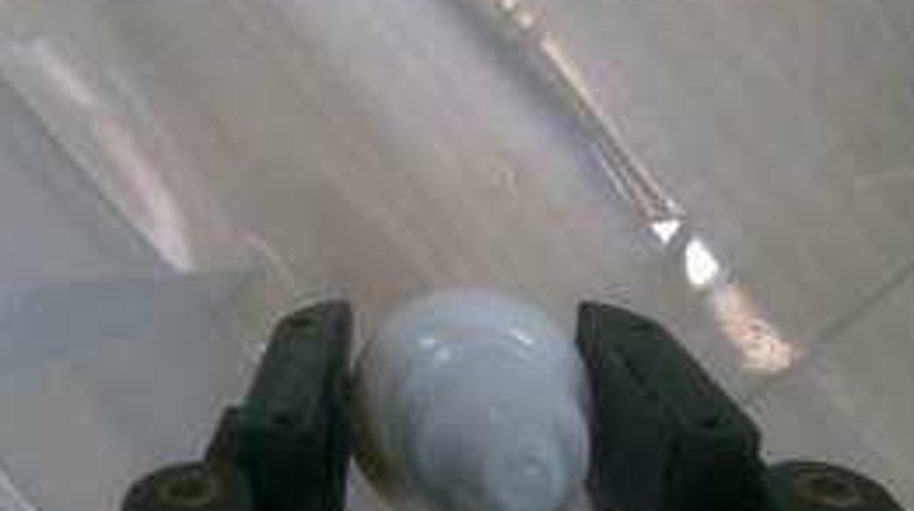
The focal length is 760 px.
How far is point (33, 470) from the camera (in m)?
0.181
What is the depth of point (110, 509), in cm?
18.1
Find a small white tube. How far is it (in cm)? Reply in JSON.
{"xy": [474, 432], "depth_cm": 7.8}
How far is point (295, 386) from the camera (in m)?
0.083
